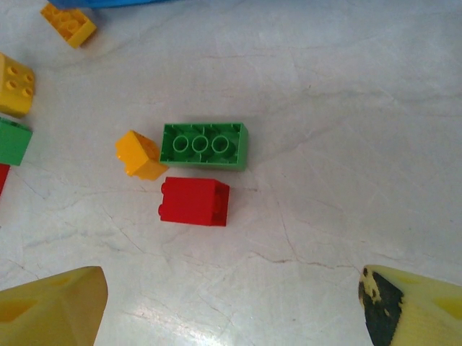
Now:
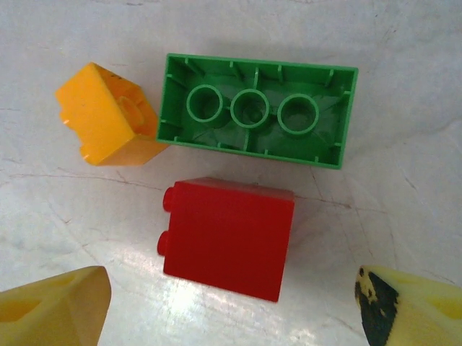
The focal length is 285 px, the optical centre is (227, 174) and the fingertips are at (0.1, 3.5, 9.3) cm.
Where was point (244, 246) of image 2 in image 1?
[196, 201]
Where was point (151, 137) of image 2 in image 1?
[157, 160]
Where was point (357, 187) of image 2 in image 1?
[259, 179]
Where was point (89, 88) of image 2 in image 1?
[129, 140]
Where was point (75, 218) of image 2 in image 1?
[117, 214]
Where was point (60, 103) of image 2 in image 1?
[116, 148]
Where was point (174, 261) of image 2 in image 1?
[165, 214]
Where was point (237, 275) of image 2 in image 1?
[192, 215]
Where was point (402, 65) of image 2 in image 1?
[274, 120]
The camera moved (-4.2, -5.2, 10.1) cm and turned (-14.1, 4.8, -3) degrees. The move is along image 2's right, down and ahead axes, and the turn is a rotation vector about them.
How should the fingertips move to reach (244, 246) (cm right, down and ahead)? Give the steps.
In image 1: (196, 201)
Lens distortion: small
Without the rotation = (196, 201) rotated by (14.1, -4.8, 3) degrees = (172, 128)
Parallax in y = 128 - 246 = -118 px
Pixels from centre = 128 - 174 = -46 px
Depth = (focal length × move down - pixels from centre × move ahead) / parallax = (285 × (-5.2) - (-46) × 10.1) / (-118) = (-1482 - (-464.6)) / (-118) = -1017.4 / (-118) = 8.6 cm
Right of the camera = (x - centre x) × depth / focal length = (244 - 227) × 8.6 / 285 = 0.5 cm
Down from the camera = (y - centre y) × depth / focal length = (246 - 174) × 8.6 / 285 = 2.2 cm
Offset = (right, down, depth) - fingertips = (0.5, 2.2, 8.6) - (0.1, 3.5, 9.3) = (0.4, -1.3, -0.7) cm
Between the fingers? maybe
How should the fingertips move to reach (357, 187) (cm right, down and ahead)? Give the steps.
In image 1: (259, 179)
Lens distortion: small
Without the rotation = (259, 179) rotated by (14.1, -4.8, 3) degrees = (237, 109)
Parallax in x = 237 - 357 = -120 px
Pixels from centre = 237 - 227 = 10 px
Depth = (focal length × move right - pixels from centre × move ahead) / parallax = (285 × (-4.2) - 10 × 10.1) / (-120) = (-1197 - 101) / (-120) = -1298 / (-120) = 10.8 cm
Right of the camera = (x - centre x) × depth / focal length = (357 - 227) × 10.8 / 285 = 4.9 cm
Down from the camera = (y - centre y) × depth / focal length = (187 - 174) × 10.8 / 285 = 0.5 cm
Offset = (right, down, depth) - fingertips = (4.9, 0.5, 10.8) - (0.1, 3.5, 9.3) = (4.8, -3.0, 1.5) cm
Between the fingers? no
